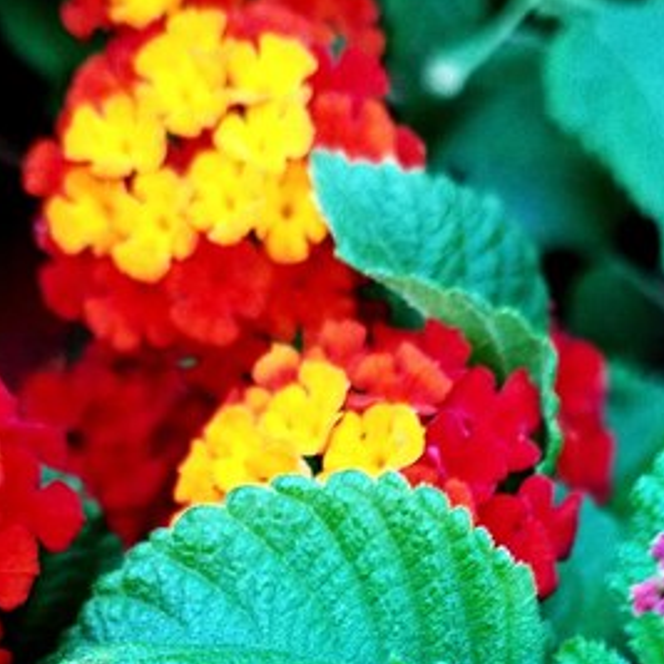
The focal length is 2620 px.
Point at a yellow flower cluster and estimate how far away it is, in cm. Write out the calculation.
Pixel: (217, 172)
Opposite edges: (58, 244), (314, 65)
Size in pixels = sqrt((314 - 58)^2 + (244 - 65)^2) = 312 px
Actual size ≈ 2.6 cm
Distance from the camera = focal length * actual size / size in pixels = 2620 * 2.6 / 312 = 21.8 cm
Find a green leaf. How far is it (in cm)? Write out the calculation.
Pixel: (319, 622)
Opposite edges: (85, 613), (543, 637)
Size in pixels = sqrt((543 - 85)^2 + (637 - 613)^2) = 459 px
Actual size ≈ 3.3 cm
Distance from the camera = focal length * actual size / size in pixels = 2620 * 3.3 / 459 = 18.8 cm
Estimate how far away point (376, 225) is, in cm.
21.6
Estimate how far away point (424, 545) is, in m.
0.191
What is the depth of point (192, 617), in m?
0.189
